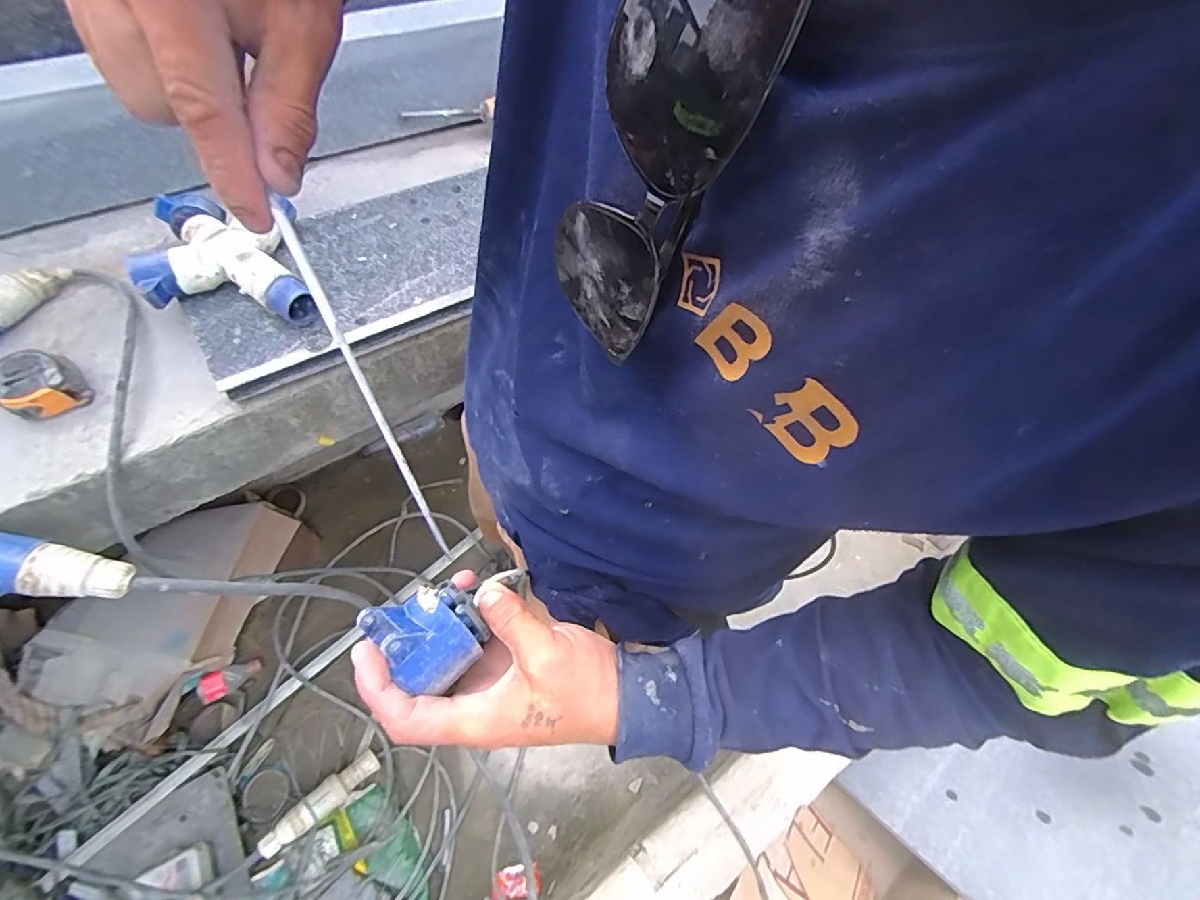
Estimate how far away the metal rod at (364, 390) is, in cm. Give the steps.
Edge pixels: (273, 201), (449, 556)
Actual size: about 17.2 cm
Size in pixels = sqrt((449 - 273)^2 + (556 - 201)^2) = 396 px
Focal length: about 520 px
Distance = focal length * actual size / size in pixels = 520 * 17.2 / 396 = 22.6 cm
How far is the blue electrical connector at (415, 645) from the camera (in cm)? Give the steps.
Edge pixels: (387, 667), (483, 620)
Actual size: about 5.5 cm
Size in pixels = sqrt((483 - 387)^2 + (667 - 620)^2) = 107 px
Distance = focal length * actual size / size in pixels = 520 * 5.5 / 107 = 26.7 cm
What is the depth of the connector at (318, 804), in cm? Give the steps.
Edge pixels: (257, 856), (376, 757)
Actual size: about 29.6 cm
Size in pixels = sqrt((376 - 257)^2 + (856 - 757)^2) = 155 px
Distance = focal length * actual size / size in pixels = 520 * 29.6 / 155 = 99.3 cm
